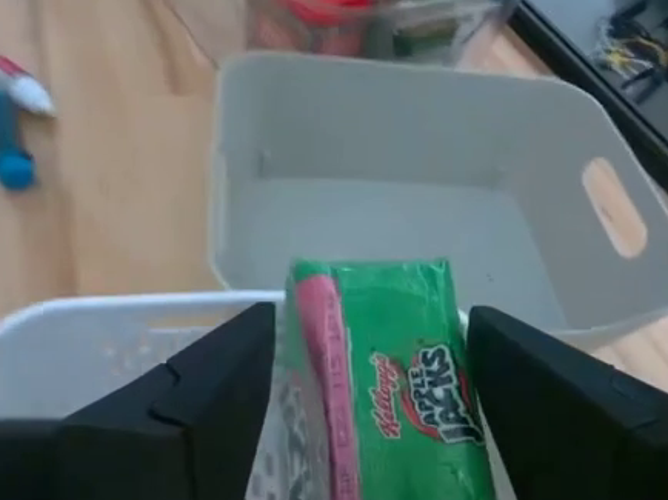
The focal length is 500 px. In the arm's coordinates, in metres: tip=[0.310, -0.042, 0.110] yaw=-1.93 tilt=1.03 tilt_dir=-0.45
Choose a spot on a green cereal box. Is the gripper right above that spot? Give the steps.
Green cereal box: at (384, 396)
Spot straight below the gripper: (383, 321)
Offset right in the picture ≈ -0.002 m
Offset up in the picture ≈ -0.019 m
Picture right, in the arm's axes = (cos(yaw), sin(yaw)) = (cos(-1.93), sin(-1.93)) = (-0.352, -0.936)
Picture up, in the arm's axes = (-sin(yaw), cos(yaw)) = (0.936, -0.352)
Move = offset right × picture right + offset up × picture up = -0.002 × (-0.352, -0.936) + (-0.019) × (0.936, -0.352) = (-0.017, 0.009) m
Target = tip + move = (0.310, -0.042) + (-0.017, 0.009) = (0.293, -0.033) m
Length of the move = √((-0.017)² + 0.009²) = 0.019 m
Lined up (within 0.02 m)? 0.019 < 0.02, so yes
